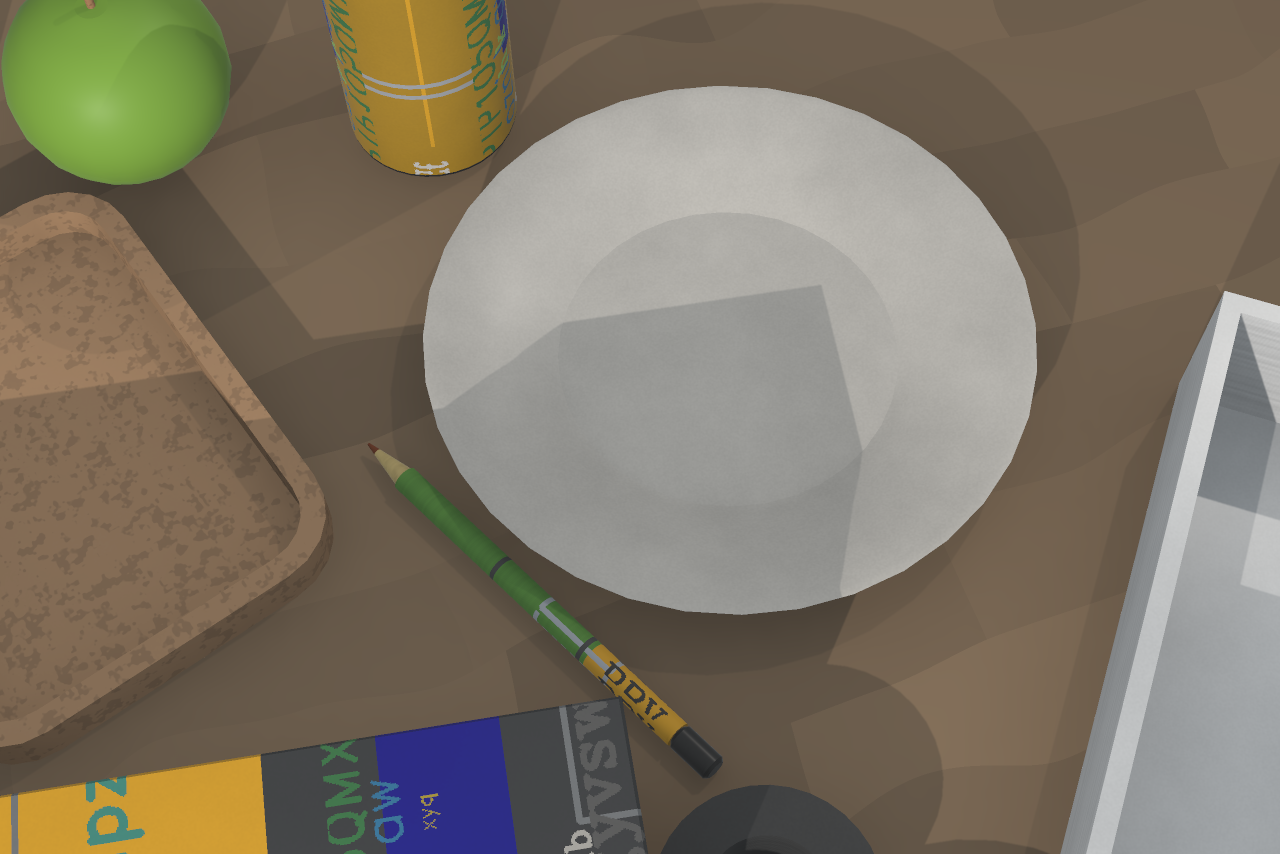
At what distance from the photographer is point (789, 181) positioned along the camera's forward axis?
0.582m

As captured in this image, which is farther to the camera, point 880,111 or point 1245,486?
point 880,111

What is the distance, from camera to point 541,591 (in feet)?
1.709

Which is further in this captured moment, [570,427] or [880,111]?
[880,111]

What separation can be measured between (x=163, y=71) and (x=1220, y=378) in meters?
0.310

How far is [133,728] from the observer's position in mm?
511

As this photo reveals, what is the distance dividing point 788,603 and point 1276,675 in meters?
0.134

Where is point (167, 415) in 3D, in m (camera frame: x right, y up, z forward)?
(-0.138, 0.003, 0.553)

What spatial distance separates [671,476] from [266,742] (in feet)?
0.440

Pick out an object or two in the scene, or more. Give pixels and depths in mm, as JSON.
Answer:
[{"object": "pen", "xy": [553, 617], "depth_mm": 517}]

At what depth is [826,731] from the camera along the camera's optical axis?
0.508 m

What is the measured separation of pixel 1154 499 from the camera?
1.731 feet

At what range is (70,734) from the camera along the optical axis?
505mm

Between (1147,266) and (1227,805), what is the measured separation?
169 mm

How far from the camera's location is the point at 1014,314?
550 millimetres

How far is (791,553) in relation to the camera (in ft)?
1.705

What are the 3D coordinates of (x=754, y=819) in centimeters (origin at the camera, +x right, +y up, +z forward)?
(2.9, -9.9, 47.8)

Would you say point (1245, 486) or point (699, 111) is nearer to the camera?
point (1245, 486)
